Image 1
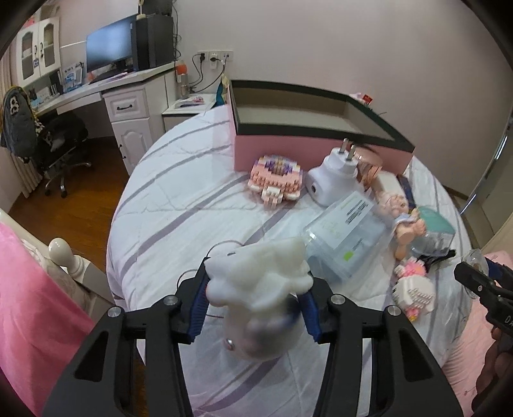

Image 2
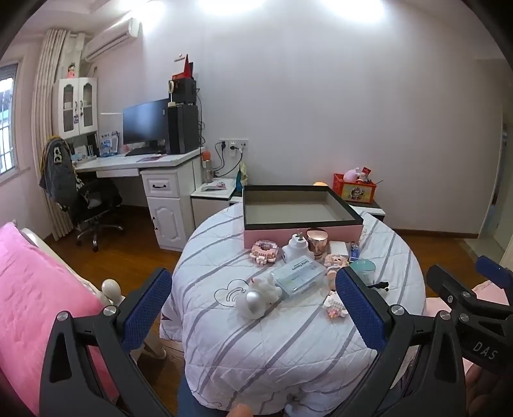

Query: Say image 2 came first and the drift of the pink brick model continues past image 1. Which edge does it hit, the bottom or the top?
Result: The top
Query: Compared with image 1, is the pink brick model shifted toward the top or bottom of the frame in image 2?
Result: Bottom
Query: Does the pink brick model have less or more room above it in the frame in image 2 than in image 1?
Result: More
